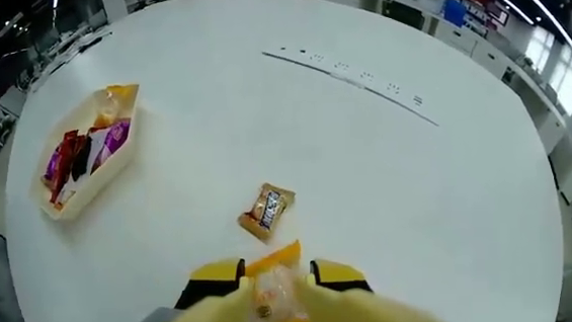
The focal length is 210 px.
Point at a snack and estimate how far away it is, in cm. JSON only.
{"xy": [259, 221], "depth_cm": 14.8}
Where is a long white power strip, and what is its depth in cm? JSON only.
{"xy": [340, 70], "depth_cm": 28.5}
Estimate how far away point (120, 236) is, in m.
0.14
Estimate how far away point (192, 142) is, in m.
0.20
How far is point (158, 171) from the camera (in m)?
0.18
